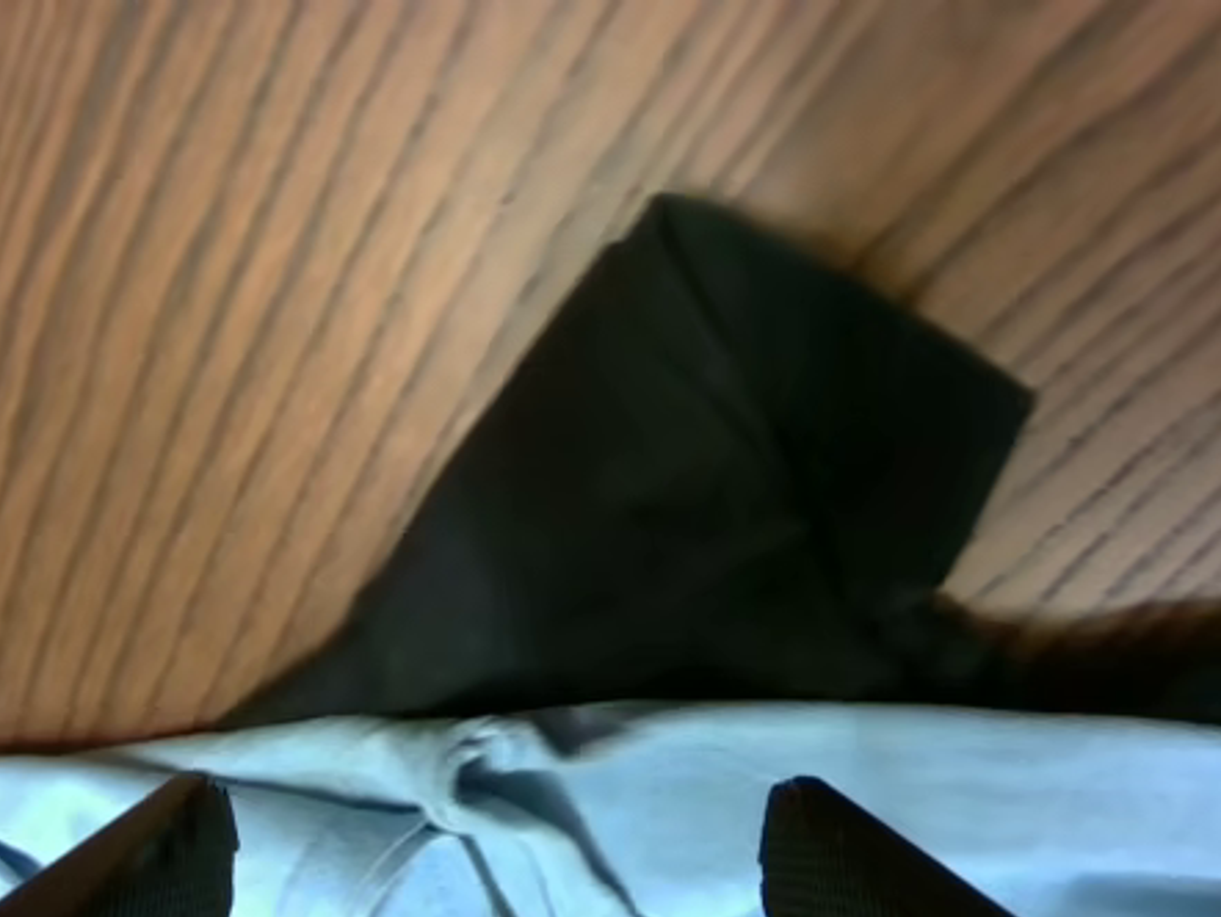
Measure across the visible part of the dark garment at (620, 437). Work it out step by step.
Actual size ≈ 8.5 cm
Edge pixels: (613, 243), (630, 696)
Size in the image = √((630 − 613)² + (696 − 243)²) = 453 px
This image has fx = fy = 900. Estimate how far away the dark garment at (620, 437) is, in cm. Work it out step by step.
Distance = focal length × actual size ÷ size in the image = 900 × 8.5 ÷ 453 = 16.9 cm
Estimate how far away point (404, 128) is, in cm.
15.3
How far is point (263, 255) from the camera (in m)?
0.167
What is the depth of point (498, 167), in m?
0.151
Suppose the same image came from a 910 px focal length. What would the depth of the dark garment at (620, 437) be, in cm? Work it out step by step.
Distance = focal length × actual size ÷ size in the image = 910 × 8.5 ÷ 453 = 17.1 cm
